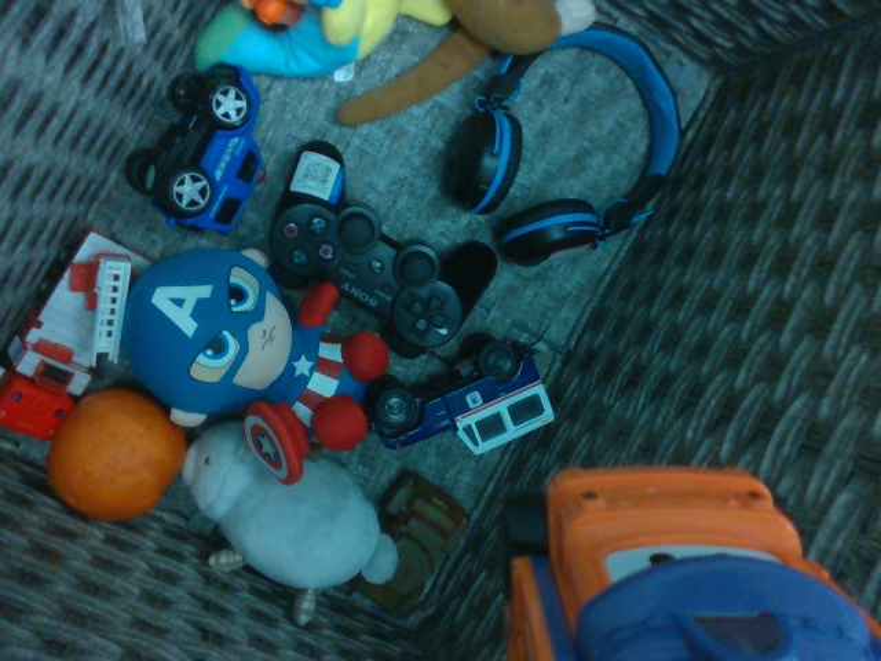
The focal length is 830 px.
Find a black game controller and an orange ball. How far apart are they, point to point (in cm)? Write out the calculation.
Black game controller: at (325, 237), depth ~ 49.2 cm
Orange ball: at (117, 453), depth ~ 45.4 cm
Offset in the image plane ~ 16.1 cm
Depth offset = 49.2 - 45.4 = 3.8 cm
Distance = sqrt(offset in the image plane**2 + depth offset**2) = sqrt(16.1**2 + 3.8**2) = 16.5 cm
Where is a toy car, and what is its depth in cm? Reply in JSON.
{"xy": [200, 172], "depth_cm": 45.1}
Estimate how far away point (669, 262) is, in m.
0.520
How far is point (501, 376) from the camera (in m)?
0.515
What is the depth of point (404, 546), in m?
0.521
